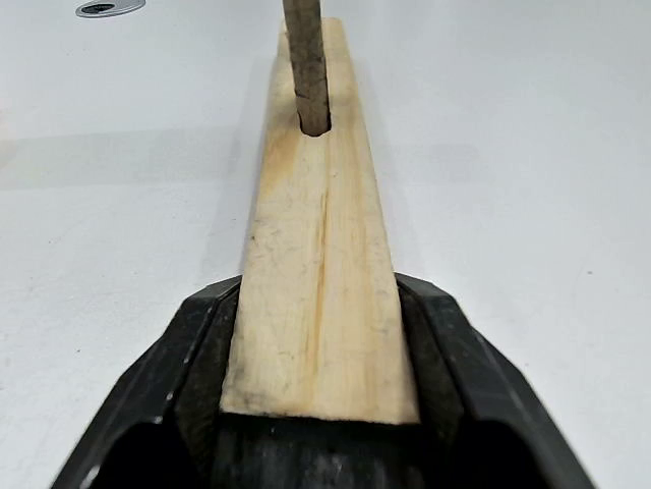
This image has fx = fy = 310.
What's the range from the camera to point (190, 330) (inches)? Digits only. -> 2.5
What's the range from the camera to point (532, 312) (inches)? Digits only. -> 3.8
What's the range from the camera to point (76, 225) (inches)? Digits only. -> 4.7
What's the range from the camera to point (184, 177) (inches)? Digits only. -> 5.2
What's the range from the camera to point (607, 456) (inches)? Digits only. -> 2.9
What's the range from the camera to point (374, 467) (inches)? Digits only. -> 2.6
